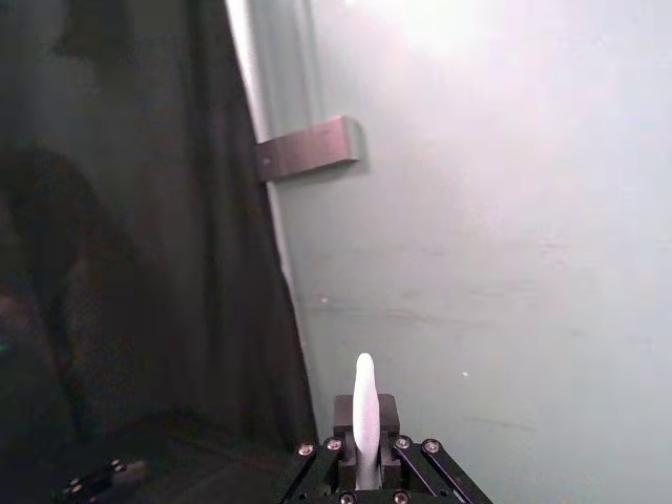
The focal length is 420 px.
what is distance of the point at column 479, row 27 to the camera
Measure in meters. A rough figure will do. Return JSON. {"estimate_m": 0.68}
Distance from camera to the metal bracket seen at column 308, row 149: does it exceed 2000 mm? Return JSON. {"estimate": false}
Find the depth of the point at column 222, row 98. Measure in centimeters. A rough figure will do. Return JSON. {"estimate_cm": 96}
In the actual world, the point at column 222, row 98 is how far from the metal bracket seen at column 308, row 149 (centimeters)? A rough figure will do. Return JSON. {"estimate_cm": 26}
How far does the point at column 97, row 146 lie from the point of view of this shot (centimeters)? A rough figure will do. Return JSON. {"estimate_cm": 83}
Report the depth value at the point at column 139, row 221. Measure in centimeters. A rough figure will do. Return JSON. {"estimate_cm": 89}
